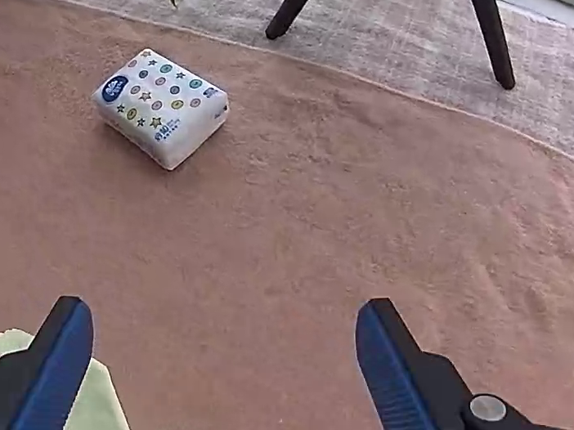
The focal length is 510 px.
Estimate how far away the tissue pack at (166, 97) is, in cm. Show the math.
Real size ≈ 5.7 cm
Edges: (131, 143), (187, 70)
Size in the image = √((187 − 131)² + (143 − 70)²) = 92 px
Distance from the camera = focal length × real size ÷ size in the image = 510 × 5.7 ÷ 92 = 31.6 cm
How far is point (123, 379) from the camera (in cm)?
24.2
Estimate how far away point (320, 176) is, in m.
0.291
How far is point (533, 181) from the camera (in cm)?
26.7
